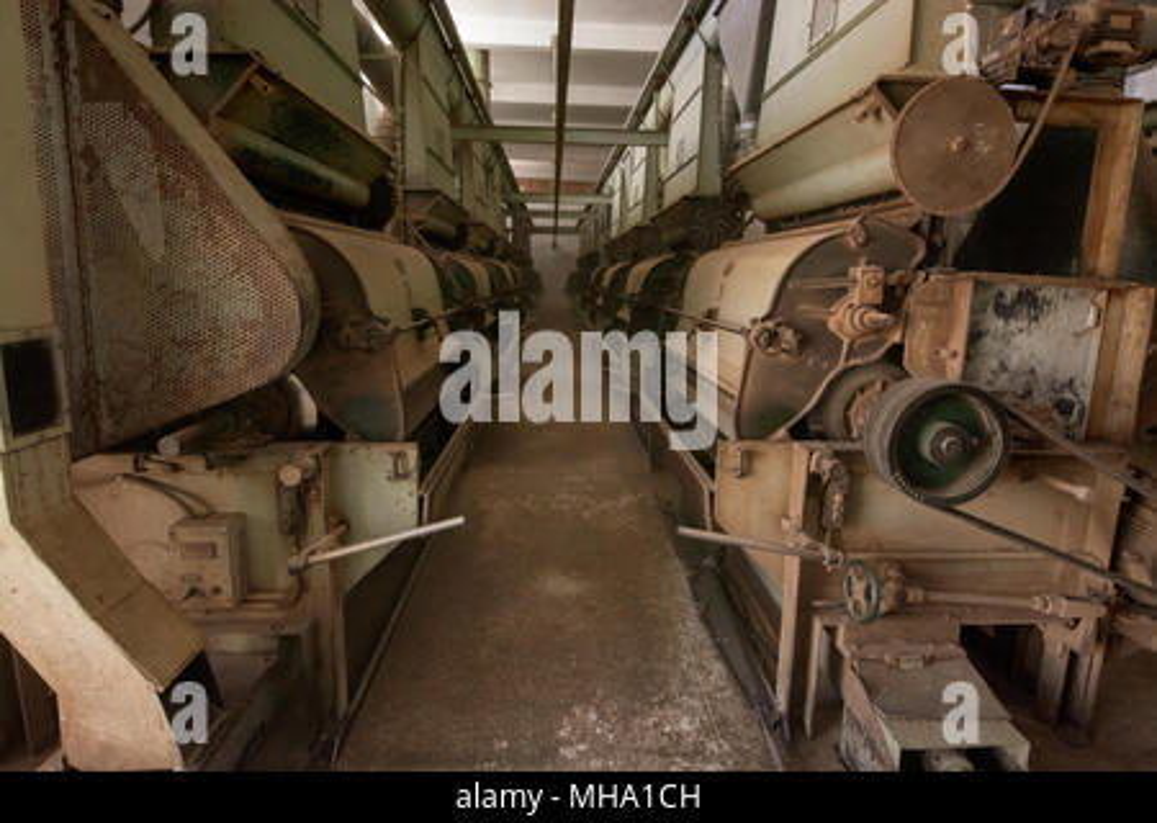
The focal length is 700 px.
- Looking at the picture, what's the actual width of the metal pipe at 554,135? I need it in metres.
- 0.082m, roughly.
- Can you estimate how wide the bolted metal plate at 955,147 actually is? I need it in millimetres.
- Around 313mm across.
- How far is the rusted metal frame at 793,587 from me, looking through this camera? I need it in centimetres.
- Looks like 183.9cm.
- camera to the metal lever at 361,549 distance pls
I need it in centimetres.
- The metal lever at 361,549 sits about 162.7cm away.
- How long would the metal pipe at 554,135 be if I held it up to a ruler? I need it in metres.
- around 1.345m
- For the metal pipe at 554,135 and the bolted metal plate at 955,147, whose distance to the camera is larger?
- That would be the metal pipe.
